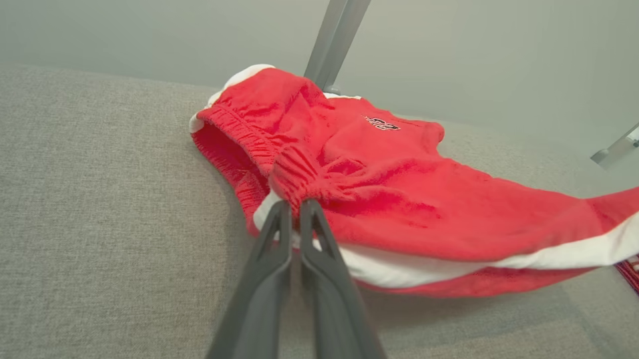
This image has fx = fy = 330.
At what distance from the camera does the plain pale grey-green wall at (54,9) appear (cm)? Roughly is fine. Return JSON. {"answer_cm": 45}
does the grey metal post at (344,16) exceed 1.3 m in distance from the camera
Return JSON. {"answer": false}
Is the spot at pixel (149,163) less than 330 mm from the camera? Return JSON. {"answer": true}
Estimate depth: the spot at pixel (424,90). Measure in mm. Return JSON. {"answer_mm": 794}
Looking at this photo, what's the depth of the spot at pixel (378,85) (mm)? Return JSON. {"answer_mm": 751}
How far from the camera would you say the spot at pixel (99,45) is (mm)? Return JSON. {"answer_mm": 506}
